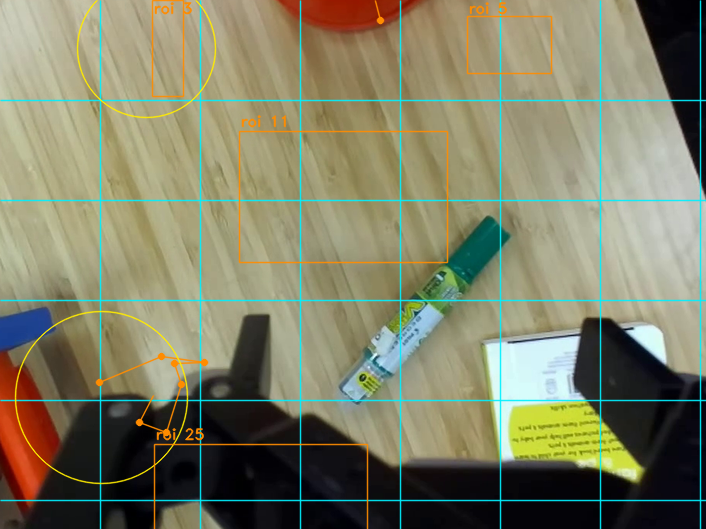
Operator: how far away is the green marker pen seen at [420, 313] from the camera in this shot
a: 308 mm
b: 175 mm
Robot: a
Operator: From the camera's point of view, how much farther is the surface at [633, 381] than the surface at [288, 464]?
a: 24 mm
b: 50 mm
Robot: b
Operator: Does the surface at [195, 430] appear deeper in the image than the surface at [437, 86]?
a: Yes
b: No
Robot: b
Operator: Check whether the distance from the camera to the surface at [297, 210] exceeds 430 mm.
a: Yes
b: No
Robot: b
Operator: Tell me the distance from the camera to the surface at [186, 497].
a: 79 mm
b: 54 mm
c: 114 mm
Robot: c
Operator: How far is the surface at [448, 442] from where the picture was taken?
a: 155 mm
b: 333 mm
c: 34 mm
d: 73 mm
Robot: b
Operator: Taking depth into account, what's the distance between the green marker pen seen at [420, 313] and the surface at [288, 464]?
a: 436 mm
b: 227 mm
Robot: b
